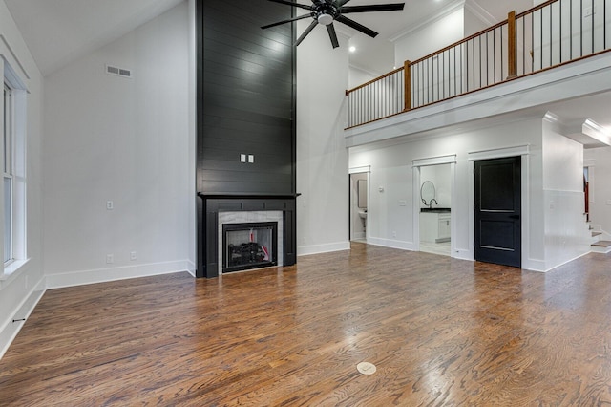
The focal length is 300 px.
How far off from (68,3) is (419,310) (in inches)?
190

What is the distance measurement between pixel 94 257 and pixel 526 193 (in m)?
7.07

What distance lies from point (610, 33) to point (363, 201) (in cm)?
619

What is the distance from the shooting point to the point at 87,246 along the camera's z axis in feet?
14.5

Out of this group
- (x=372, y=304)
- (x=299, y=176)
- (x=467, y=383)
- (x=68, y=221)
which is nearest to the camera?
(x=467, y=383)

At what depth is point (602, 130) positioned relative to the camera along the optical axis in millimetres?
6203

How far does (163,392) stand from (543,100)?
5.37 meters

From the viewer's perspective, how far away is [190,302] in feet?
12.0

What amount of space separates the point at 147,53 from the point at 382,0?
5348mm

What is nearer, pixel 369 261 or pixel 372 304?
pixel 372 304

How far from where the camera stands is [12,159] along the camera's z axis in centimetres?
317

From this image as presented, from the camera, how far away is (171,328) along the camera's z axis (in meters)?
2.93

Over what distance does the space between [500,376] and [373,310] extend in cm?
140

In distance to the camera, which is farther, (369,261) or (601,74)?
(369,261)

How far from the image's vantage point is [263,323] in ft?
9.97

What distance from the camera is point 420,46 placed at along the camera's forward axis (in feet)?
24.6

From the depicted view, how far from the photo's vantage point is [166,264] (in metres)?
5.01

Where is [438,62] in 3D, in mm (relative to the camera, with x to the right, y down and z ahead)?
(2724, -2880, 6227)

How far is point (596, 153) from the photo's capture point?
26.7 ft

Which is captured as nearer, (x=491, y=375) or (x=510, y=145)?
(x=491, y=375)

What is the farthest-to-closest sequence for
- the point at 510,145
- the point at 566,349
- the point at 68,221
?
the point at 510,145 → the point at 68,221 → the point at 566,349

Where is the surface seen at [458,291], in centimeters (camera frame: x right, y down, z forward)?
(204, 117, 405)

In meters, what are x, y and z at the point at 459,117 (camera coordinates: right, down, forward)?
(2.59, -1.45, 5.11)
